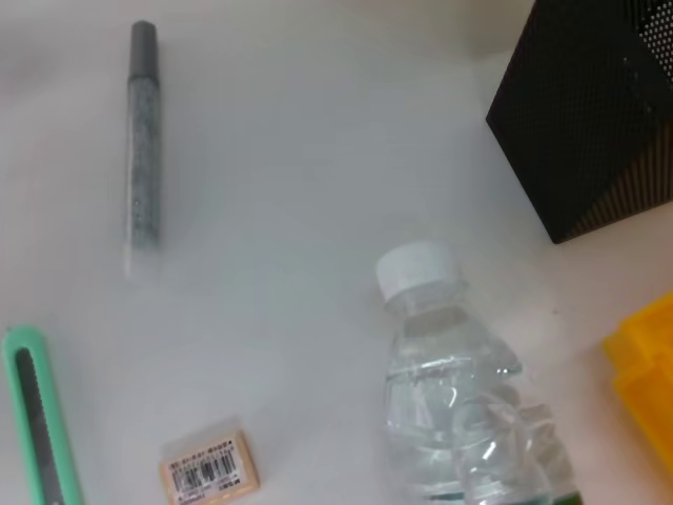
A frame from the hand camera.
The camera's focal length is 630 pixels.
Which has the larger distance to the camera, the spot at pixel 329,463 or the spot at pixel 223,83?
the spot at pixel 223,83
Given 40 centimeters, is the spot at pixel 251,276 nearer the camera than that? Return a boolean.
true
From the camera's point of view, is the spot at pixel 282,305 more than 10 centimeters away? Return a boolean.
true
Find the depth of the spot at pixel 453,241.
28.0 centimeters
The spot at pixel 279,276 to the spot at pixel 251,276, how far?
1.2 centimeters
